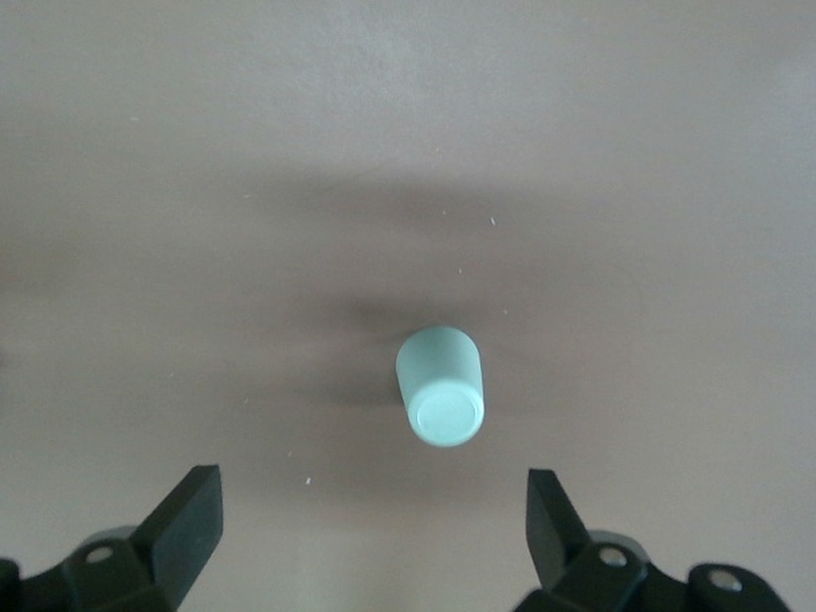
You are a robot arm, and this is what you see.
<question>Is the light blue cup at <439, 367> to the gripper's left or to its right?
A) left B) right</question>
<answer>B) right</answer>
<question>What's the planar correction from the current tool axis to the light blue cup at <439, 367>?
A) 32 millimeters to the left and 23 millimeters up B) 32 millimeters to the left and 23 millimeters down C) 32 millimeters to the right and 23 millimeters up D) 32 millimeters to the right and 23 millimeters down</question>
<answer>D) 32 millimeters to the right and 23 millimeters down</answer>
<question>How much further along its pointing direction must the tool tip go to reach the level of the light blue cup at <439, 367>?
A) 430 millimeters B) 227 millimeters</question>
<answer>B) 227 millimeters</answer>
